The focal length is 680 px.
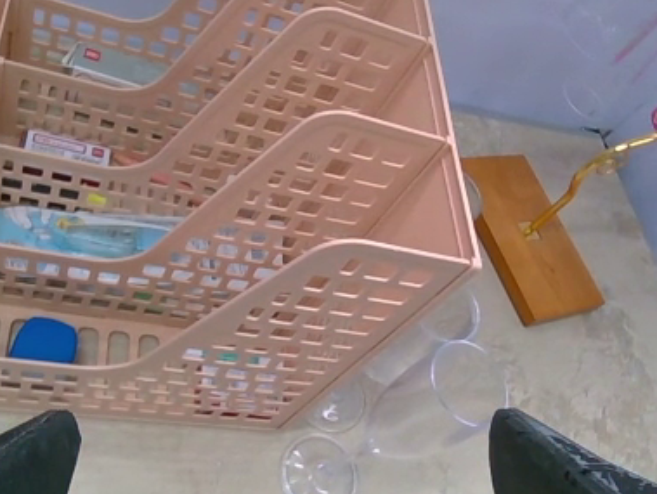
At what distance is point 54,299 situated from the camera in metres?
0.497

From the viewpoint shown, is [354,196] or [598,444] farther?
[598,444]

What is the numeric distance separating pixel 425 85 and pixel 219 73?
0.188 meters

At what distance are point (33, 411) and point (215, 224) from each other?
0.639 ft

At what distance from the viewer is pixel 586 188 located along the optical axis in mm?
924

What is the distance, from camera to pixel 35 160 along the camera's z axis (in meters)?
0.492

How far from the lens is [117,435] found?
0.487 metres

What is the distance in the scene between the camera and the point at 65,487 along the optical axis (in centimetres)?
13.5

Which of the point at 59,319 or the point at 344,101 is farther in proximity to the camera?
the point at 59,319

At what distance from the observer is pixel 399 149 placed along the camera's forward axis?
38.5cm

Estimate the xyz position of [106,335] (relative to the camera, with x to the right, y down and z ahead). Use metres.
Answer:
(-0.174, 0.069, 0.520)

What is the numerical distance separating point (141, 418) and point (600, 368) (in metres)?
0.514

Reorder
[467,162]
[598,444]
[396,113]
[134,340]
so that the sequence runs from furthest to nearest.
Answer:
[467,162]
[598,444]
[134,340]
[396,113]

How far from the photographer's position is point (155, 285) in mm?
490

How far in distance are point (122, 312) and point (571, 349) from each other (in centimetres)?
49.1

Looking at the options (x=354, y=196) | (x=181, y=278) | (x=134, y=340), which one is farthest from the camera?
(x=134, y=340)

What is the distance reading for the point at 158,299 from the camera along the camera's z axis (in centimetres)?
50.9

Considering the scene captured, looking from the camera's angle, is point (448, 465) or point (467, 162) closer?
point (448, 465)

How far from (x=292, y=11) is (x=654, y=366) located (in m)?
0.594

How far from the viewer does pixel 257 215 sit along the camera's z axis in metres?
0.430

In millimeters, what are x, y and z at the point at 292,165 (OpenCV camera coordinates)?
(-21, -45, 388)

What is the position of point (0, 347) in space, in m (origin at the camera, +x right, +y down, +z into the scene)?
(-0.238, 0.073, 0.479)

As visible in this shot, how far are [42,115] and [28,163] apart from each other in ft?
0.281
